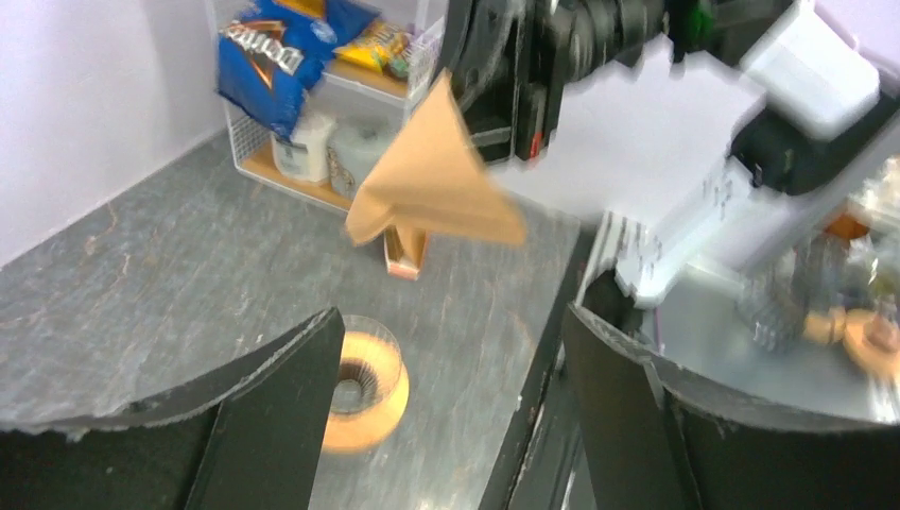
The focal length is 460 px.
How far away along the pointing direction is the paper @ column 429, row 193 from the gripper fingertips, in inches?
4 inches

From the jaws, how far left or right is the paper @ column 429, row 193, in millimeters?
12 millimeters to the left

